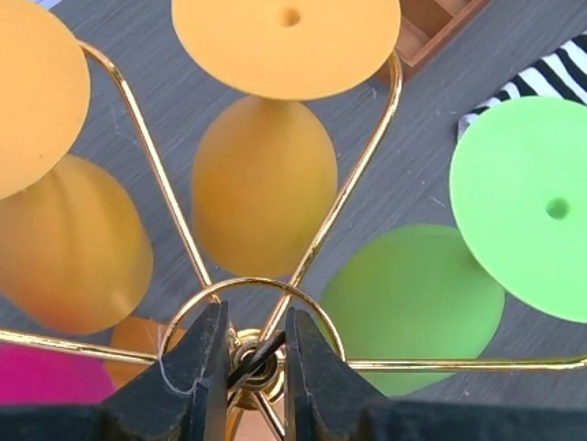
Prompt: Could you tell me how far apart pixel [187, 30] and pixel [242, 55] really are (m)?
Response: 0.019

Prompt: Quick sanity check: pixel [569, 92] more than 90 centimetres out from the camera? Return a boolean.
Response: false

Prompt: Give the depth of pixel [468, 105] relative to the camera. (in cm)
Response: 60.9

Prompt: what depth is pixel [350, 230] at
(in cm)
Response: 53.0

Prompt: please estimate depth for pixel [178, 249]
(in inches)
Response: 19.4

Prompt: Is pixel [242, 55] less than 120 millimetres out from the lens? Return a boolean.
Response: false

